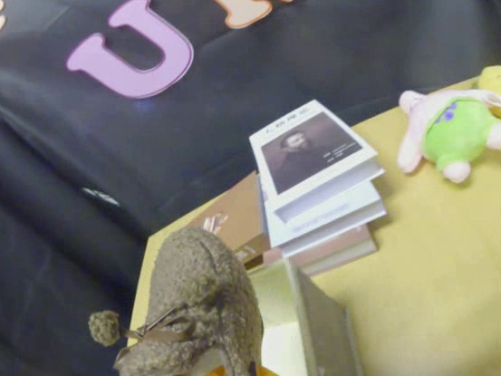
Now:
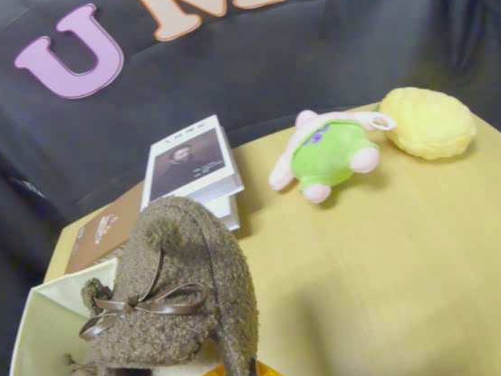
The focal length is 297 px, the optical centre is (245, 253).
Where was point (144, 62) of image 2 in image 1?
[216, 53]
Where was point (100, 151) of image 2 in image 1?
[181, 152]
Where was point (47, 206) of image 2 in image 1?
[126, 215]
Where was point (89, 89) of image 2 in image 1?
[159, 85]
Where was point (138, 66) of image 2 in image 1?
[210, 57]
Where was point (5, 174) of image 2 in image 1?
[74, 186]
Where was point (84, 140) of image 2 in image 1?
[162, 142]
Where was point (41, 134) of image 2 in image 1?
[110, 139]
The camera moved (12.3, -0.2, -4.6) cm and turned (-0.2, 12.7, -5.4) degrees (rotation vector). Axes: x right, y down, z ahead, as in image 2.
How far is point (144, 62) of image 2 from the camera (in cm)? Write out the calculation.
In image 1: (216, 53)
Lens distortion: too large to triangulate
Depth ≈ 57.0 cm
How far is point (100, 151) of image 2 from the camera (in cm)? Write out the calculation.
In image 1: (181, 152)
Lens distortion: too large to triangulate
Depth ≈ 78.6 cm
